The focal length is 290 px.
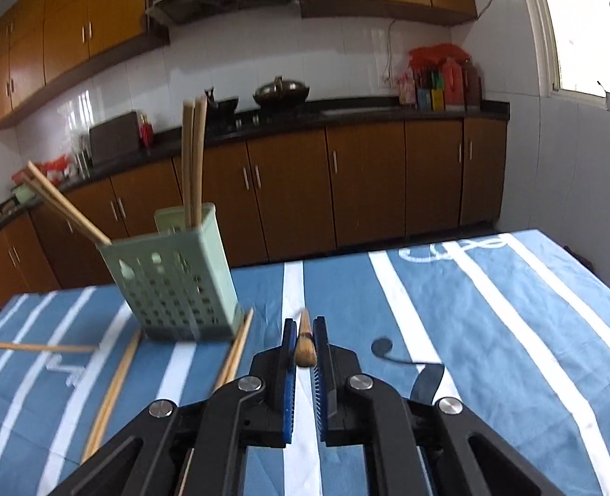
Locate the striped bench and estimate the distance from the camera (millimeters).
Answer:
(492, 324), 271 millimeters

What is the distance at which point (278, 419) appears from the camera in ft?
0.224

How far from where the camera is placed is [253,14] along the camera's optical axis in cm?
138.0

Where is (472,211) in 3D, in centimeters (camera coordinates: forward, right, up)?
(156.7, 103.5, 22.9)

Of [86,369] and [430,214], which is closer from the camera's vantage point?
[86,369]

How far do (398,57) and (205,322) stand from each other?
2.048 metres

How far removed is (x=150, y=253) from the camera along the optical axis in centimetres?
24.9

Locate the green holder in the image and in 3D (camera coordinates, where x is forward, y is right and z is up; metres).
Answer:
(175, 273), at (0.262, -0.127, -0.024)

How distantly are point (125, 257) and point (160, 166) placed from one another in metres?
1.194

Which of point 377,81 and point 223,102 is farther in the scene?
point 377,81

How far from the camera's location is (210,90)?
1.299 metres

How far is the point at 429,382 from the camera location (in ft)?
0.743

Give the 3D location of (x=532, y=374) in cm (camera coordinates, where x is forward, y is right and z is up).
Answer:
(19.9, 22.6, -12.3)

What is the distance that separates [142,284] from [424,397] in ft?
0.975

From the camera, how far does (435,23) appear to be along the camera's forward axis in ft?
4.754

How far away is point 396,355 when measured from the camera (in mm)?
263

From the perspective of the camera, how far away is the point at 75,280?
4.784ft

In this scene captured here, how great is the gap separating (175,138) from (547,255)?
195.8 centimetres
